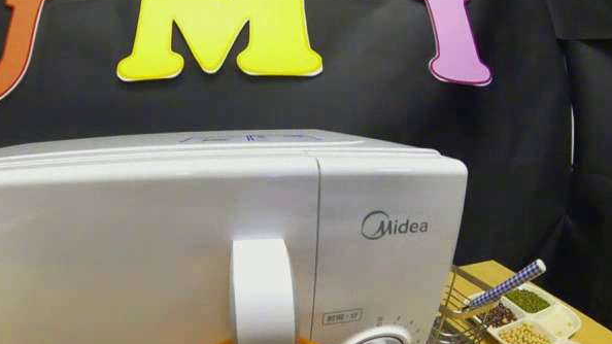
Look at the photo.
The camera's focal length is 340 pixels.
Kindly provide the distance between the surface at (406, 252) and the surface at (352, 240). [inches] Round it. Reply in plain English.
The distance from the surface at (406, 252) to the surface at (352, 240) is 1 inch.

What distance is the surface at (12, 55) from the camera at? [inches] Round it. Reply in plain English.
The depth at the surface at (12, 55) is 15 inches.

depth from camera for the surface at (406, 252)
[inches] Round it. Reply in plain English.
The depth of the surface at (406, 252) is 5 inches.

